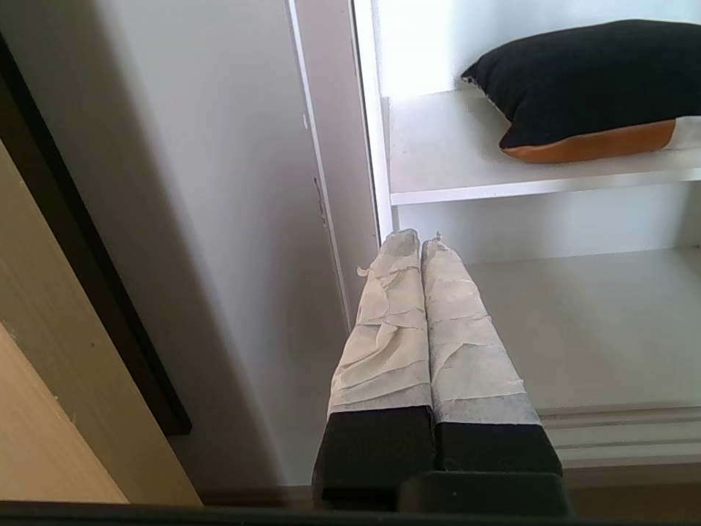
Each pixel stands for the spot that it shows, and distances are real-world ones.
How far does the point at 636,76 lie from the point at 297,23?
1.710ft

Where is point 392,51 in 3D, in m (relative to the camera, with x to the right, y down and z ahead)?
(0.083, -0.408, 0.915)

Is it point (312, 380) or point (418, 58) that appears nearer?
point (312, 380)

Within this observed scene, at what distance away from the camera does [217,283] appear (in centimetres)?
47.5

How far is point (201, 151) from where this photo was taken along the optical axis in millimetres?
391

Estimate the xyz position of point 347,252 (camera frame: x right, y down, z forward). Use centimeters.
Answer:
(-0.2, -1.0, 44.4)

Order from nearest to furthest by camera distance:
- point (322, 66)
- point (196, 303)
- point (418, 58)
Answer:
point (322, 66) → point (196, 303) → point (418, 58)

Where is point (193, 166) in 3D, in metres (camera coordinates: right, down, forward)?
(-0.129, -0.080, 0.399)

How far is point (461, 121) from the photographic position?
77.0 centimetres

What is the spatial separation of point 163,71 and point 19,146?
13.3cm

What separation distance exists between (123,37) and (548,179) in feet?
1.67

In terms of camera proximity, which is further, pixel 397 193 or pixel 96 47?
pixel 397 193

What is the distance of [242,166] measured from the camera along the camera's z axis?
39.6cm

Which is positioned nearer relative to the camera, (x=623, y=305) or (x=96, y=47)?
(x=96, y=47)

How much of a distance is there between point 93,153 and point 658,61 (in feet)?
2.30

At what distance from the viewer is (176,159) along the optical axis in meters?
0.40

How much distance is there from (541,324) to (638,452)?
0.957 feet

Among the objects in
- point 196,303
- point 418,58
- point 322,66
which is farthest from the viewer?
point 418,58

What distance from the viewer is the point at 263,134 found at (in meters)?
0.38

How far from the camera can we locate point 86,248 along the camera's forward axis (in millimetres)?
443

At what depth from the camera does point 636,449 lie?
793 millimetres

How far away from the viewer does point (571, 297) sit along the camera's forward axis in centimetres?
101.1

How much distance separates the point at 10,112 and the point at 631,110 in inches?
26.19
